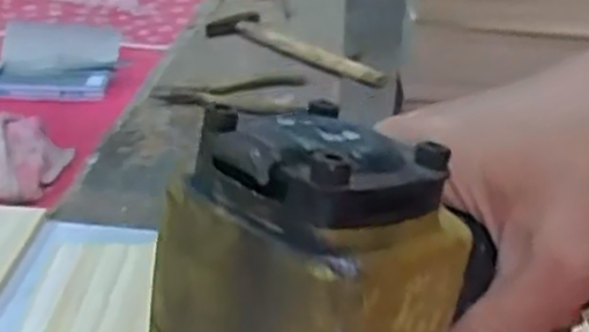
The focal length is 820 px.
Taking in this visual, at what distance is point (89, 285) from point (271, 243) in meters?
0.276

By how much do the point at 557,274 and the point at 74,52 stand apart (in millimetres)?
744

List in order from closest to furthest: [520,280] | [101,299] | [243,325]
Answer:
[243,325] < [520,280] < [101,299]

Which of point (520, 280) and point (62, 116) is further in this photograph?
point (62, 116)

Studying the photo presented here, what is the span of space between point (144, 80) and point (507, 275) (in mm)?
656

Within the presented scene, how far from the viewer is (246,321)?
181 millimetres

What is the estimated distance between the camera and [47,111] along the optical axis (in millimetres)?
821

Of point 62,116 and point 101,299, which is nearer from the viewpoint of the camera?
point 101,299

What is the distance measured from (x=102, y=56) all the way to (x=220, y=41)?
0.137m

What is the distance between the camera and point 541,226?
233 millimetres

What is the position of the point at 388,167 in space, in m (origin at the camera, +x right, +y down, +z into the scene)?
(0.021, 0.000, 0.186)

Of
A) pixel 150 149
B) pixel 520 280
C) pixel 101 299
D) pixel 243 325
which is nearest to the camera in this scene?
pixel 243 325

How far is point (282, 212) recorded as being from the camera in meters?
0.175

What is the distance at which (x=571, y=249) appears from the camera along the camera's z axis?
231 millimetres

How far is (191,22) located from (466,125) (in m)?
0.826

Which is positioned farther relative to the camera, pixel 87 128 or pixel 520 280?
pixel 87 128

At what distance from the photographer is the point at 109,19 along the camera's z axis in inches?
40.67

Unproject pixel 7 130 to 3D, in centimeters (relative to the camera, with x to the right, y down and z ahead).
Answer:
(-23.5, -3.0, 67.1)

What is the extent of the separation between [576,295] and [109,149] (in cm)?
54.2

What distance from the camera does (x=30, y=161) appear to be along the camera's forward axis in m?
0.648

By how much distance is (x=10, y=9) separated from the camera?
3.388 ft

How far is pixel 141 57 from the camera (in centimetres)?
89.0

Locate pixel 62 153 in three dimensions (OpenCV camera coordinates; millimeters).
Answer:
(-193, -11, 685)
